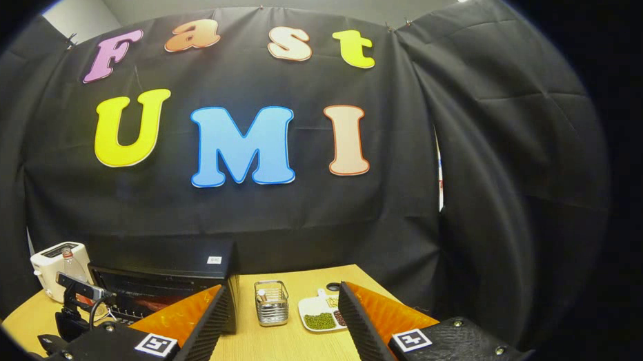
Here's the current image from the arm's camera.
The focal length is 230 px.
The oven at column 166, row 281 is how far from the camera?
That's 29.5 centimeters.
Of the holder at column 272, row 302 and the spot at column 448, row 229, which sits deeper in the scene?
Probably the spot at column 448, row 229.
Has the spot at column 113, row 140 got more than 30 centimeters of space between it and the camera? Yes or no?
yes
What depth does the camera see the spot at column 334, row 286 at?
58.8 centimeters or so.
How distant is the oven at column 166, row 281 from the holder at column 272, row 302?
24.3 centimeters
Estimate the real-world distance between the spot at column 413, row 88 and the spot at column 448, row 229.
Straight line: 72.2 centimeters.
